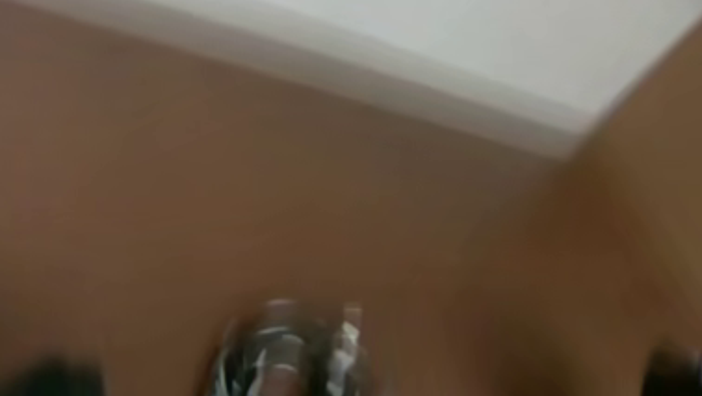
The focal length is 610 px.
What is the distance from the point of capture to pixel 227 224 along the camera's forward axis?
513mm

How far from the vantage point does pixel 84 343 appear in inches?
15.18

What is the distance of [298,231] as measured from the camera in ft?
1.819

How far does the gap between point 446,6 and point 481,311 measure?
407 mm

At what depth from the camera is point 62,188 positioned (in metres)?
0.447

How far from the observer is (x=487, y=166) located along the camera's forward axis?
84.8 cm

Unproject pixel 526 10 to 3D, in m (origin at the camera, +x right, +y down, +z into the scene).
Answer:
(0.251, -0.268, 0.842)

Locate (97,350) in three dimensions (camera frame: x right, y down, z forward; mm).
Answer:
(-158, 95, 386)

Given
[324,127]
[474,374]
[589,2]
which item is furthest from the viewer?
[589,2]

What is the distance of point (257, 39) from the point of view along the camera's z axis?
28.74 inches

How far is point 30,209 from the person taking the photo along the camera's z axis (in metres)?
0.423

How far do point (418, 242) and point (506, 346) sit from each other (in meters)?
0.138

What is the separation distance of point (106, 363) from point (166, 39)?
365 mm

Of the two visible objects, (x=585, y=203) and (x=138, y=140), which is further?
(x=585, y=203)

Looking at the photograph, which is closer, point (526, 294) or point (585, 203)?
point (526, 294)

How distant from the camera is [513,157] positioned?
36.06 inches

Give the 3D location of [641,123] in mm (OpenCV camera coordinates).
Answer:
(520, -133, 1051)

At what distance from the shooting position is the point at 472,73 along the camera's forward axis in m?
0.911

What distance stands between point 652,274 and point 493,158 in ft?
1.063

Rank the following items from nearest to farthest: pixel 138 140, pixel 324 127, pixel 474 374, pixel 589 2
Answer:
pixel 138 140 < pixel 474 374 < pixel 324 127 < pixel 589 2

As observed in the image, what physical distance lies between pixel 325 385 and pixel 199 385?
9.9cm

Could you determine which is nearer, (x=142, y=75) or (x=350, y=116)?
(x=142, y=75)

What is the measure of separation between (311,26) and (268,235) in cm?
32.7
